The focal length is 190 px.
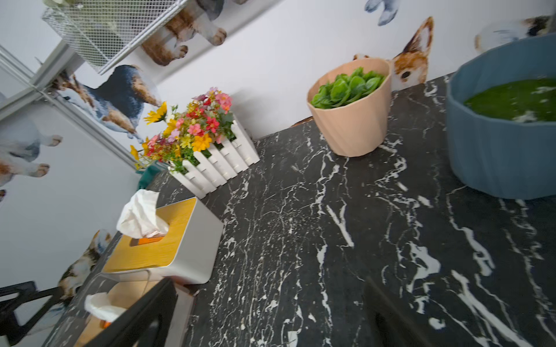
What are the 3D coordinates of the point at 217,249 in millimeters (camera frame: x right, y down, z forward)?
(-110, 143, 408)

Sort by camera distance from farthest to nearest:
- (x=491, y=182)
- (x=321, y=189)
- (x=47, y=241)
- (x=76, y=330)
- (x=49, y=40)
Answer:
(x=47, y=241), (x=49, y=40), (x=76, y=330), (x=321, y=189), (x=491, y=182)

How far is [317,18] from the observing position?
0.410m

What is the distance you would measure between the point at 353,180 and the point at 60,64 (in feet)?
2.826

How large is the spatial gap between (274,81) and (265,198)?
29.4 centimetres

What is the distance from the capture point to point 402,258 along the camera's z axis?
0.250 metres

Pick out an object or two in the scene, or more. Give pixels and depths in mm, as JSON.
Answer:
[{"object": "blue pot", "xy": [496, 156], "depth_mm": 191}, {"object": "fenced flower planter", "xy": [216, 162], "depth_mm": 516}, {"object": "peach pot", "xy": [352, 129], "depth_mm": 329}]

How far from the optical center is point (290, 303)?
281mm

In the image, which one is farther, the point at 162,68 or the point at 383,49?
the point at 162,68

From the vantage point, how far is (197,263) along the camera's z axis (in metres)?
0.352

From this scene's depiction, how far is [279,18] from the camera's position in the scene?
42.2 centimetres

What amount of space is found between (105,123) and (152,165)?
0.207 meters

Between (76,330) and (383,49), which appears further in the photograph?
(76,330)

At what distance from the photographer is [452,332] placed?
194 millimetres

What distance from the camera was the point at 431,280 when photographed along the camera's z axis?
0.225m

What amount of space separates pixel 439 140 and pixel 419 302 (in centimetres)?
24.5

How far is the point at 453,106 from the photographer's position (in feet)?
0.683

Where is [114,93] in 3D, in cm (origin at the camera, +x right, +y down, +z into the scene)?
(-49.9, -24.9, 62.5)
